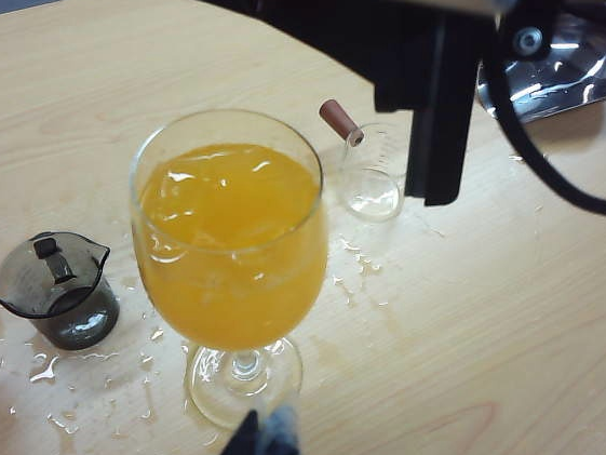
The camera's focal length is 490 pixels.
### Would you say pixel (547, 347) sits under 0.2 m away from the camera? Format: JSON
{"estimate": false}

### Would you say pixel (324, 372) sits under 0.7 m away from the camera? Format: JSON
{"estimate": true}

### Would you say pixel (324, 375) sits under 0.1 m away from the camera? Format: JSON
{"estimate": false}

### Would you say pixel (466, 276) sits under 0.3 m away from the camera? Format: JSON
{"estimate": false}

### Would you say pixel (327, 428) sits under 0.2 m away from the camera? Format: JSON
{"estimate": false}

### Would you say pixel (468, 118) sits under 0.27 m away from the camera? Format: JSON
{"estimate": true}

